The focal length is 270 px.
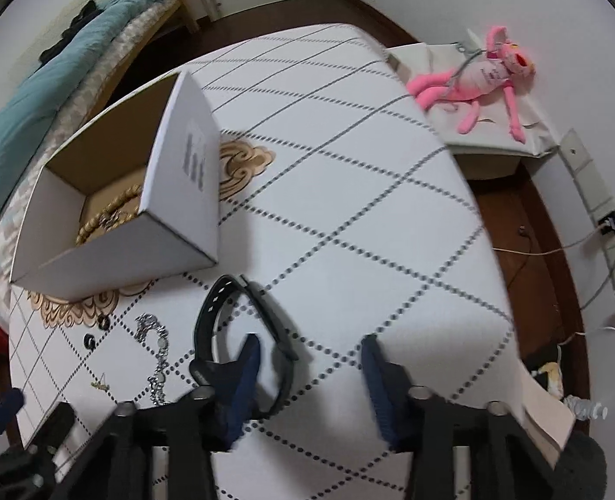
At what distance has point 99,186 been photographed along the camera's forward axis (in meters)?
0.21

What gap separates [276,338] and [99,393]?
0.17 m

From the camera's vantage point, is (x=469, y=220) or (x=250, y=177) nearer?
(x=469, y=220)

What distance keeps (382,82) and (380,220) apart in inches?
5.63

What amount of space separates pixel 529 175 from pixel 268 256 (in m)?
0.76

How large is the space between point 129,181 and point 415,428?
0.894ft

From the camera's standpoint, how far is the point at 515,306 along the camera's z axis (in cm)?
50.2

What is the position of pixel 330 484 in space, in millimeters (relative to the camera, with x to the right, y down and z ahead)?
(13, 128, 105)

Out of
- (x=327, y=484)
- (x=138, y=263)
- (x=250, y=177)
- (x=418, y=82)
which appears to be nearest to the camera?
(x=327, y=484)

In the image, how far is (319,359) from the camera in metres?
0.13

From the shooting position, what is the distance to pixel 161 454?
0.12 meters

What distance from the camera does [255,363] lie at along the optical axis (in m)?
0.10

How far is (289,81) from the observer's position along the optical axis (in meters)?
0.22

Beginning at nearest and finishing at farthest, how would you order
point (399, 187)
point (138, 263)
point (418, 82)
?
point (138, 263) → point (399, 187) → point (418, 82)

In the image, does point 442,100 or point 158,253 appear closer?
point 158,253

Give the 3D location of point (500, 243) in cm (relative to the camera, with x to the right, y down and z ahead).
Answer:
(49.4, -2.8, 55.8)

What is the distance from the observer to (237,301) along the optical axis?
0.495ft

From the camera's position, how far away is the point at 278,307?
0.479 feet

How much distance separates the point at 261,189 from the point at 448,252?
124 millimetres

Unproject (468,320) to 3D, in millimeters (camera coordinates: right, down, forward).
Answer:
(89, 37, 125)

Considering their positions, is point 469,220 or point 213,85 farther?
point 213,85

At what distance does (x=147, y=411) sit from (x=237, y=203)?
5.41 inches

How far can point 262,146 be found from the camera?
0.19m
